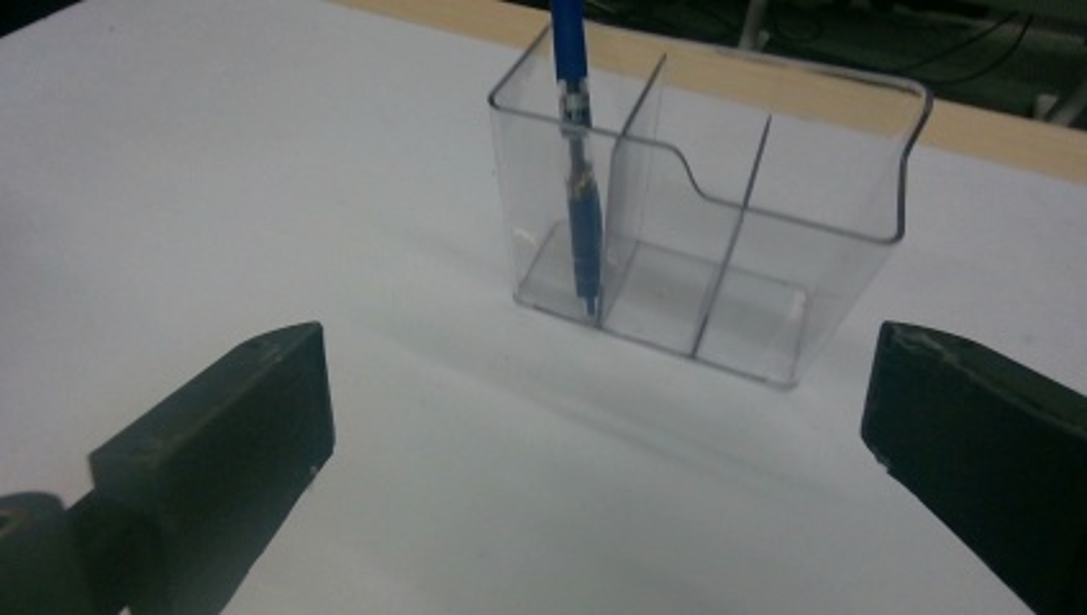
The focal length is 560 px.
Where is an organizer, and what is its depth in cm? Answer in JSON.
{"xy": [749, 147], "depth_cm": 21.7}
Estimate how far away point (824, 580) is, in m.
0.183
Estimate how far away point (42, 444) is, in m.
0.216
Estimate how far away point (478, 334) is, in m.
0.244
